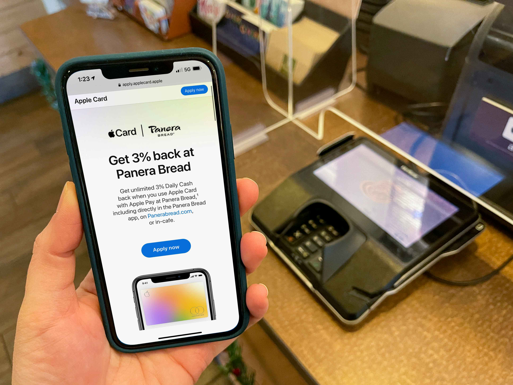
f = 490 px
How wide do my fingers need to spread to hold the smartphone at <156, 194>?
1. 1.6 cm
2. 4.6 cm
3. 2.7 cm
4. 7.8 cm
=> 4. 7.8 cm
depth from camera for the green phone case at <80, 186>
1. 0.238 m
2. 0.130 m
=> 1. 0.238 m
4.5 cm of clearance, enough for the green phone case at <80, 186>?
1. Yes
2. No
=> 2. No
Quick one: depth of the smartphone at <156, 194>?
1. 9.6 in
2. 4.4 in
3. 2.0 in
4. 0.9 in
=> 1. 9.6 in
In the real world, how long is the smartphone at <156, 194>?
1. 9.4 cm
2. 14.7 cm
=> 2. 14.7 cm
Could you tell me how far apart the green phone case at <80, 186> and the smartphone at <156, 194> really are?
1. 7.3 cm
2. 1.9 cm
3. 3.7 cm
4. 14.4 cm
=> 3. 3.7 cm
